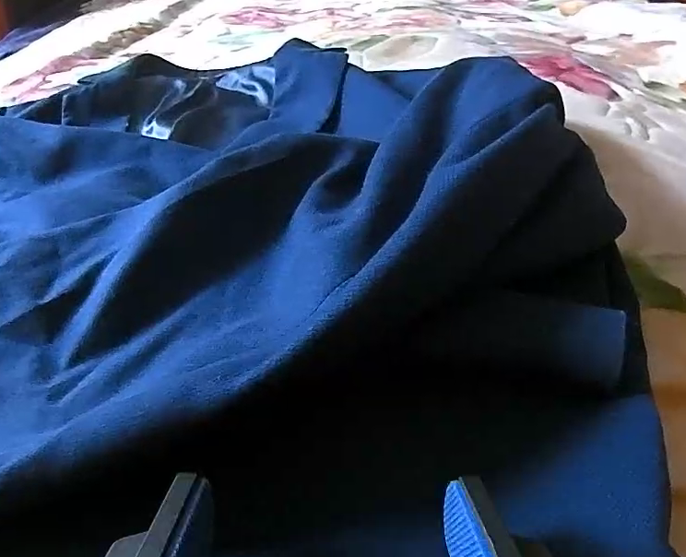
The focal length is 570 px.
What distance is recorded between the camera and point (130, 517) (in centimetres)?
13.9

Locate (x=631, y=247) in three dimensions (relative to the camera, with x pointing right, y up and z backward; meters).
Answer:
(0.143, 0.018, -0.269)

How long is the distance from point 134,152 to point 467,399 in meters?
0.26

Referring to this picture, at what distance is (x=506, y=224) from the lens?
0.623 feet

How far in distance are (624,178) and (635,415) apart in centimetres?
22.0

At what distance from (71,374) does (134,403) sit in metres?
0.04

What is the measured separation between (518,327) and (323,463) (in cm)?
7.3

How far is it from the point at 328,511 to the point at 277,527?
0.045ft

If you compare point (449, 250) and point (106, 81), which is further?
point (106, 81)

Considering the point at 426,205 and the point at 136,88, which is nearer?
the point at 426,205

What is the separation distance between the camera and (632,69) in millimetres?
573

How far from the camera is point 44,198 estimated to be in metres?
0.28

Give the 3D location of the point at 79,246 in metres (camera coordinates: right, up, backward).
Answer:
(-0.106, 0.015, -0.222)

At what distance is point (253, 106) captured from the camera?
1.378 ft

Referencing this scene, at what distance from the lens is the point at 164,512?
98 mm

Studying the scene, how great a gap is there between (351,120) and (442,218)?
19.4cm

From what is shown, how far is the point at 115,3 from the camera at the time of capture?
4.026 feet

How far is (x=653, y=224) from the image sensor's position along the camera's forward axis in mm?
287

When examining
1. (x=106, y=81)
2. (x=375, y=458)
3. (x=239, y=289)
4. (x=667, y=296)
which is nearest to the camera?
(x=375, y=458)

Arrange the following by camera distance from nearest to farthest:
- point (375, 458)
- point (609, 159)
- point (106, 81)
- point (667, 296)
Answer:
point (375, 458) → point (667, 296) → point (609, 159) → point (106, 81)

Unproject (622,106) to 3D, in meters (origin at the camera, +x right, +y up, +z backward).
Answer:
(0.239, 0.153, -0.453)

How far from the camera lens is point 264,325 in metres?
0.17

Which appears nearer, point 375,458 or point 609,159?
point 375,458
